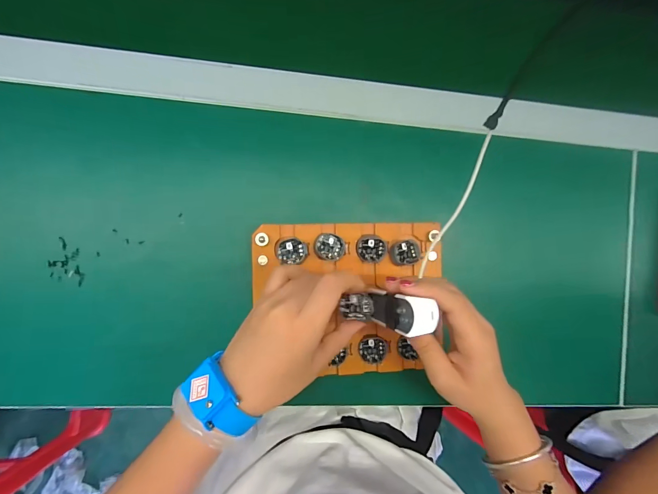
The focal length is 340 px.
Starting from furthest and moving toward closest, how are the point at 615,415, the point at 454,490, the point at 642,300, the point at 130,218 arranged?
the point at 615,415 → the point at 642,300 → the point at 130,218 → the point at 454,490

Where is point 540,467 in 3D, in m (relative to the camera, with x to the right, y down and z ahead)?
(0.172, 0.179, 0.276)

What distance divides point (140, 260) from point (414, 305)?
10.24 inches

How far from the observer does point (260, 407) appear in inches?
9.31

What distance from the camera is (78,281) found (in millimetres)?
321

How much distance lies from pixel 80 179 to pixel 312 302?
0.856 ft

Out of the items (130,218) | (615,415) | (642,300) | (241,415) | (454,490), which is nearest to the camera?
(241,415)

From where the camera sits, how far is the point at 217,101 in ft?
1.115

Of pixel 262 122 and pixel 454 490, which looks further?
pixel 262 122

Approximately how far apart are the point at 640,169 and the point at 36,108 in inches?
24.81

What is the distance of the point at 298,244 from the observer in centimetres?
32.6

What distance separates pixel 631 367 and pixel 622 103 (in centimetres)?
166.3

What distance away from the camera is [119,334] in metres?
0.324

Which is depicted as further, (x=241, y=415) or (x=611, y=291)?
(x=611, y=291)

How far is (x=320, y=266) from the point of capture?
33.7 cm

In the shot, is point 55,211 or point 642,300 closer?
point 55,211

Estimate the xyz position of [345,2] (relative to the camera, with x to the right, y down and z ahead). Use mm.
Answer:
(63, -949, 1321)

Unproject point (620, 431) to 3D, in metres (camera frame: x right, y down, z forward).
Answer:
(0.445, 0.281, 0.520)

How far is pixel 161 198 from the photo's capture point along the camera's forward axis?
33.1 centimetres

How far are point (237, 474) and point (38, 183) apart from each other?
1.085 feet

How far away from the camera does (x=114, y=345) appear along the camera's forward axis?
32.1 centimetres

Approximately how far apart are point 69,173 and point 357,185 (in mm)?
276

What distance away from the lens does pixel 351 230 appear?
337mm
